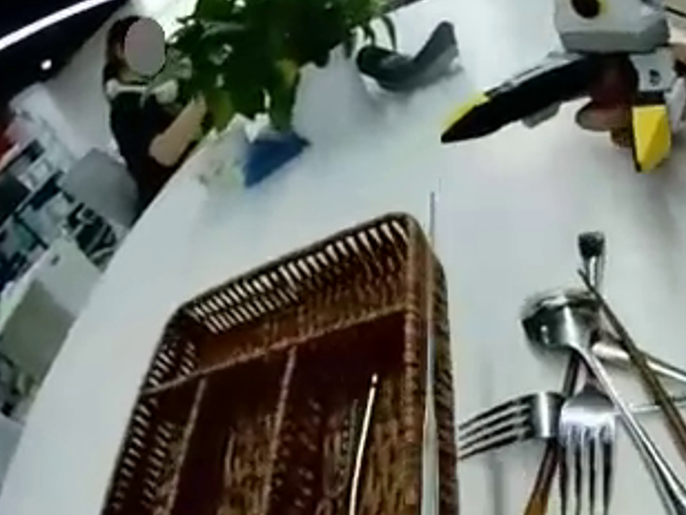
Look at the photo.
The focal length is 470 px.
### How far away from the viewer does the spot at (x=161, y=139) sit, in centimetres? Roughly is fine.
It's 138 cm away.

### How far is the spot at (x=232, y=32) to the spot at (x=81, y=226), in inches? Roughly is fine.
Approximately 163 in.

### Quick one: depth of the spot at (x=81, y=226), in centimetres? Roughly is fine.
Approximately 398 cm.

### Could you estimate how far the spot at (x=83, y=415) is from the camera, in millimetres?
It's about 537 mm away.

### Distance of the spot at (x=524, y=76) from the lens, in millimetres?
Looks like 322 mm.

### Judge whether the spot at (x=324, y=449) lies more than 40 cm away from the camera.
no

